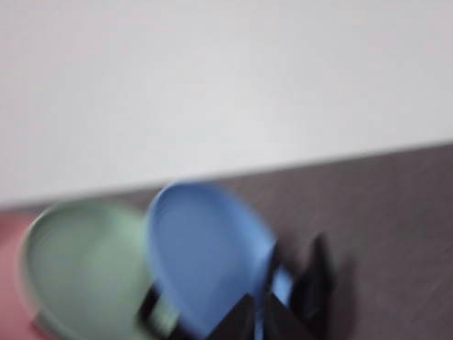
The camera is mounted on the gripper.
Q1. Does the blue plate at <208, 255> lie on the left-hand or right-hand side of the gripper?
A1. Left.

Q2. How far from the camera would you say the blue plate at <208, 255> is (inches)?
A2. 17.3 inches.

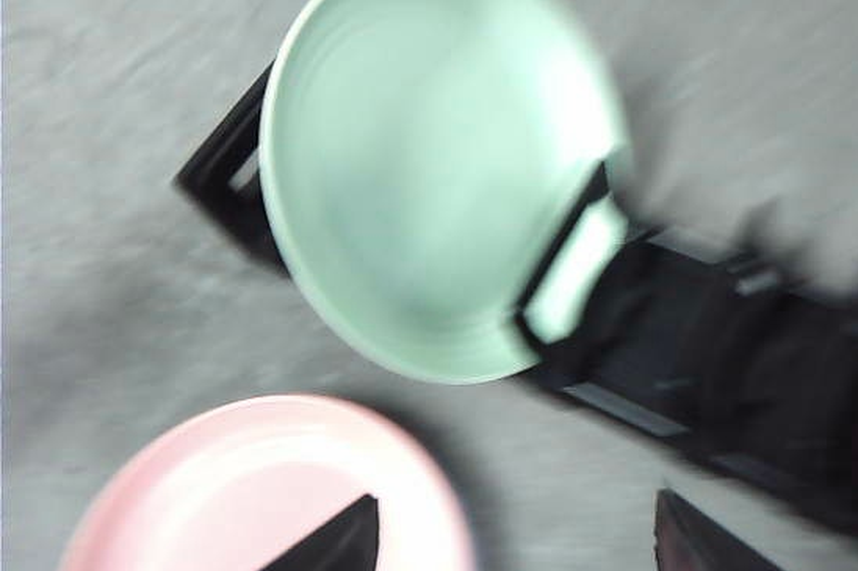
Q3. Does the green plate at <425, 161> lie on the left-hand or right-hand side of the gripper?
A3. Left.

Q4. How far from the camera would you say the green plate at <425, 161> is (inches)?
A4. 13.7 inches.

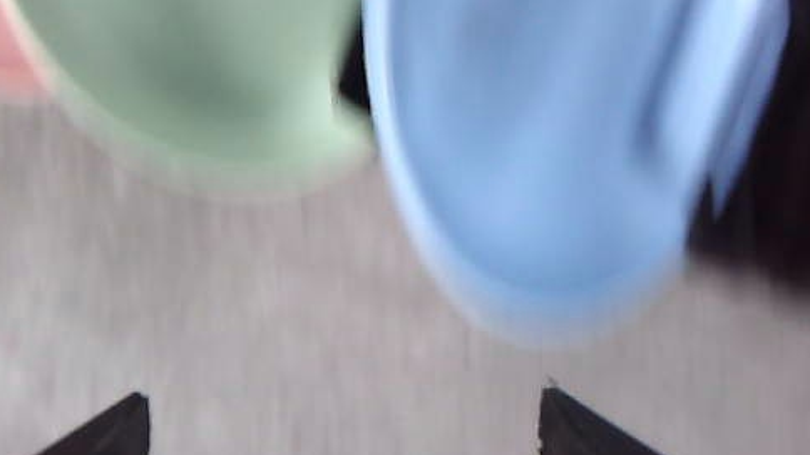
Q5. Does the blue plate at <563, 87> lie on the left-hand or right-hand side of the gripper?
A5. Right.

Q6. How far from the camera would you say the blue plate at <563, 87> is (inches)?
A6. 9.6 inches.

